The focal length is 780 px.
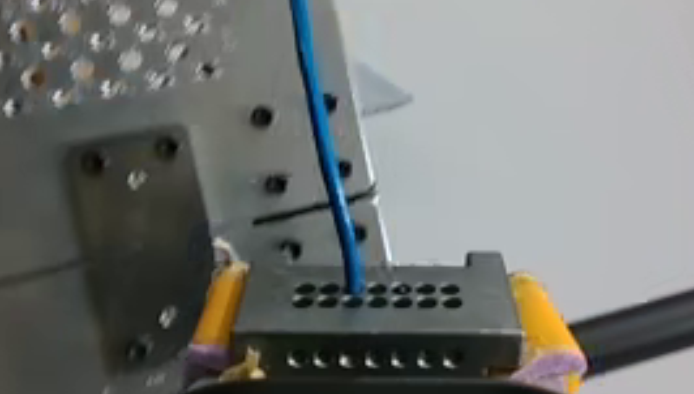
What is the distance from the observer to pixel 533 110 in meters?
0.388

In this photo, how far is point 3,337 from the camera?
0.336 meters

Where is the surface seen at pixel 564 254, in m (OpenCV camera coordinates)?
(0.111, 0.029, 0.397)

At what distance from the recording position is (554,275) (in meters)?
0.398

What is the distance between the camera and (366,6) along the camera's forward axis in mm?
369

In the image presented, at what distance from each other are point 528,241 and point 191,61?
7.31 inches

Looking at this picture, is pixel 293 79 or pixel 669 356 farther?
pixel 669 356

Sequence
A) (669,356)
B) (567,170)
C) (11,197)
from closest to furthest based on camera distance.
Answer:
(11,197), (567,170), (669,356)

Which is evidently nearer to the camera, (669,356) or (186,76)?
(186,76)

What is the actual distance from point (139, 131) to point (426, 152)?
13.4 cm

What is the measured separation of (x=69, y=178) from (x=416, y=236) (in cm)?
16.1

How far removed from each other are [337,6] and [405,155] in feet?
0.254

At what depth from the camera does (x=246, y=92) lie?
352 mm

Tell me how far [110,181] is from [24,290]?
58 mm

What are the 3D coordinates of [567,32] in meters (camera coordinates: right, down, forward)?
(0.111, -0.083, 0.390)

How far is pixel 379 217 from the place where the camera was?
1.179 feet

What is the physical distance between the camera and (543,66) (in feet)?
1.272

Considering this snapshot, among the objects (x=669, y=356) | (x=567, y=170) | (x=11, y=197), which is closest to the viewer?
(x=11, y=197)

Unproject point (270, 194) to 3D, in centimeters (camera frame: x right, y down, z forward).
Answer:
(-3.5, -0.1, 35.3)

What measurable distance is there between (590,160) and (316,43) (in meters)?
0.153

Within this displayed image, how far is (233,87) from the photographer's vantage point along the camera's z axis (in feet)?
1.151

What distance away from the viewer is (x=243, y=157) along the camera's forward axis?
35.2 centimetres

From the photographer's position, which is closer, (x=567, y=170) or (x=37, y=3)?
(x=37, y=3)
